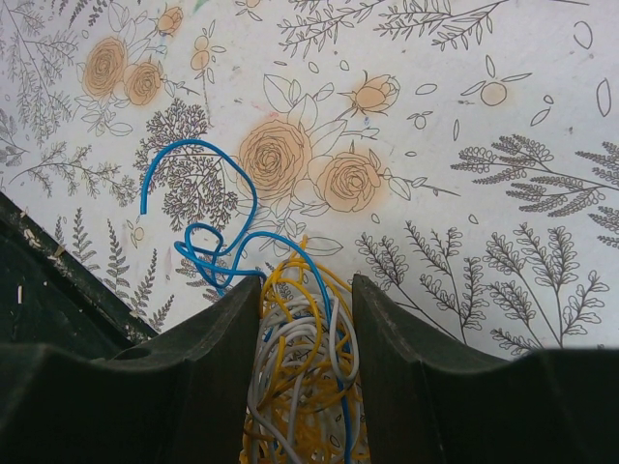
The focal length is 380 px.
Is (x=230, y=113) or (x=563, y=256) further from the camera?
(x=230, y=113)

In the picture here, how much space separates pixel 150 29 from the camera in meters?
0.227

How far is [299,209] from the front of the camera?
17.3 centimetres

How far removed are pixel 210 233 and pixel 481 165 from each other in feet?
0.419

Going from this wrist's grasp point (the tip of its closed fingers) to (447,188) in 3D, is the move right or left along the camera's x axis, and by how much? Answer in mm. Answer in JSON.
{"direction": "right", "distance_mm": 55}

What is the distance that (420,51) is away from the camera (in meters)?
0.157

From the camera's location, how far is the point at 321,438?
143 mm

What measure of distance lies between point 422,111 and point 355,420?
125mm

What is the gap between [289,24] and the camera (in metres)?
0.186

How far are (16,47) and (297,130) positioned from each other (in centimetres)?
26.1

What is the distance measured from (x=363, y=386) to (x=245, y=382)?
38 mm

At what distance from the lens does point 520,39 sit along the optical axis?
0.142 metres

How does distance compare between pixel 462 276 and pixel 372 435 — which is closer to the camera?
pixel 372 435

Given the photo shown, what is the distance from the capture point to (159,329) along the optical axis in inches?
7.87

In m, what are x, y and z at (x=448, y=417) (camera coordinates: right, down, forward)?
(0.020, 0.026, 0.053)

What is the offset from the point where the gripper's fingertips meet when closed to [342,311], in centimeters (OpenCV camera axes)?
(1.4, 1.1, 0.2)

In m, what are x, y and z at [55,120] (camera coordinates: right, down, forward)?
(-0.174, -0.079, 0.257)

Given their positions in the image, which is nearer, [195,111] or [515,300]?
[515,300]

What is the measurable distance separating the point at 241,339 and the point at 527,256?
102 millimetres

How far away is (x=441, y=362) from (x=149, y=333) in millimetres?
178

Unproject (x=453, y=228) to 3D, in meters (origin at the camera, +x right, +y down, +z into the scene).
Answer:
(0.055, -0.003, 0.145)

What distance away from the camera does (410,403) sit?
64 millimetres

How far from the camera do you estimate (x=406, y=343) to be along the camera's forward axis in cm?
8.2

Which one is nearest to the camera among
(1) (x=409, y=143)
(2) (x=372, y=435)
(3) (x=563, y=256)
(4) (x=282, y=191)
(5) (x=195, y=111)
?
(2) (x=372, y=435)

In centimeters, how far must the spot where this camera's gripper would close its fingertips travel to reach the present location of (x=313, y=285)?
1.7

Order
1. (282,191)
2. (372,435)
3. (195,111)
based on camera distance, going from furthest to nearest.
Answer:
1. (195,111)
2. (282,191)
3. (372,435)

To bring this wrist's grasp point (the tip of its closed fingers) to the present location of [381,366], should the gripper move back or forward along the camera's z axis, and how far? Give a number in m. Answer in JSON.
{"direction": "back", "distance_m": 0.060}
